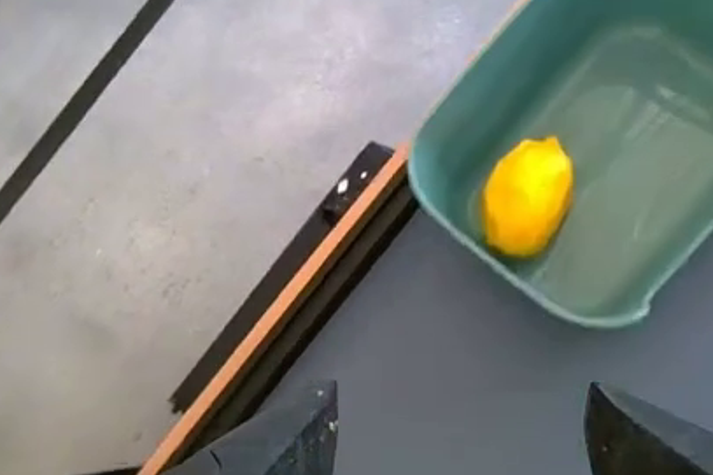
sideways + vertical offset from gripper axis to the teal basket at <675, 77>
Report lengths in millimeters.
You'd move 147 mm right and 71 mm up.
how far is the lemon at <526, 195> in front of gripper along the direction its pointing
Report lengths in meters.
Close to 0.208 m.
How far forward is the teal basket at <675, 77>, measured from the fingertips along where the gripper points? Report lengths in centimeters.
That'd be 27.1 cm.
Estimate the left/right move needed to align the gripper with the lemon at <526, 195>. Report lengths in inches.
Should be 1.9 in right.
